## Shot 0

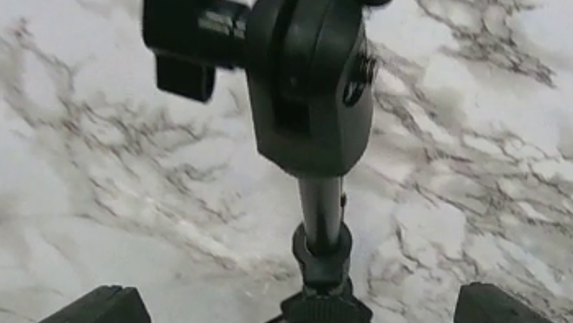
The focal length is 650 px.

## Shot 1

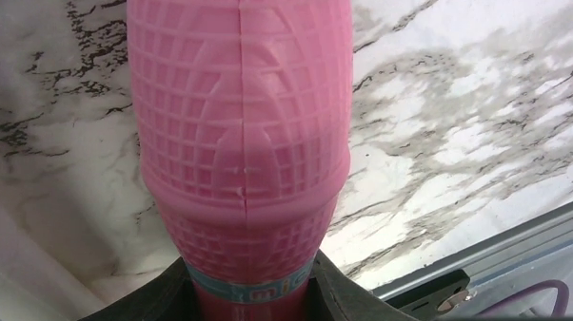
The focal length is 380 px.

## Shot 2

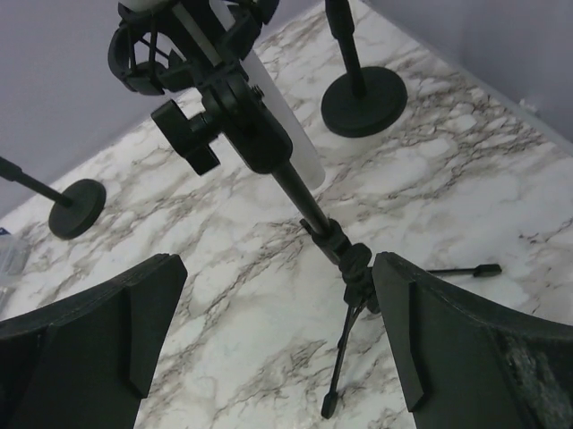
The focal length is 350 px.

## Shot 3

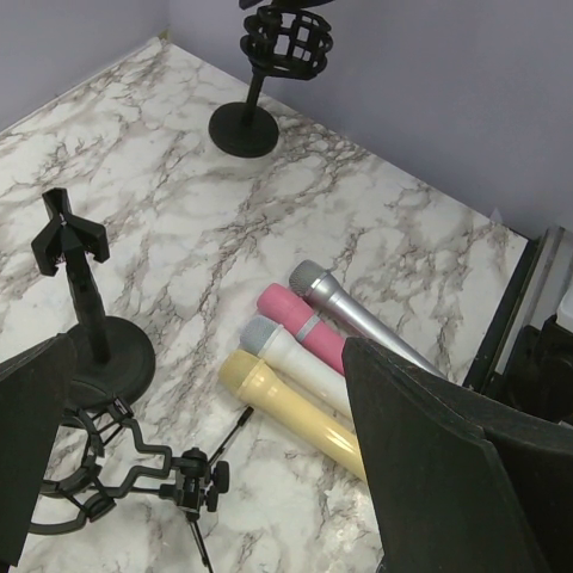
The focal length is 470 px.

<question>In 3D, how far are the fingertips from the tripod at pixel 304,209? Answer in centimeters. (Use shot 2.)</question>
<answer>The gap is 4.4 centimeters.</answer>
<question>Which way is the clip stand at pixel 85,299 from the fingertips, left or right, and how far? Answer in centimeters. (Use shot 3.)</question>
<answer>Estimate: 11.1 centimeters left.</answer>
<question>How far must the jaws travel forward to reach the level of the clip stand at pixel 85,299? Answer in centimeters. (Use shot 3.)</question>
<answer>15.6 centimeters.</answer>
